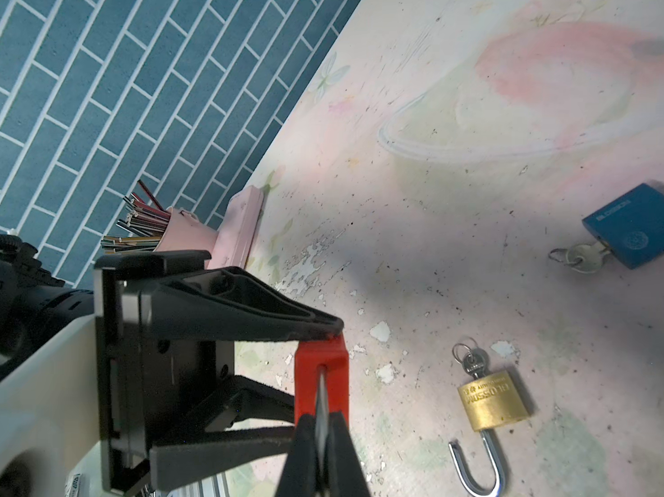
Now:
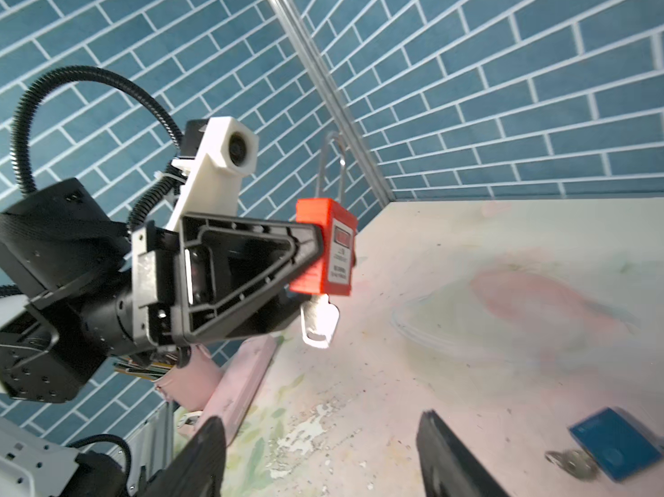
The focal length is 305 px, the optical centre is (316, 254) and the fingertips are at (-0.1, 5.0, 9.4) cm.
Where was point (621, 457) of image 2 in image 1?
[646, 240]
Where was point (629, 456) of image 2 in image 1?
[656, 237]
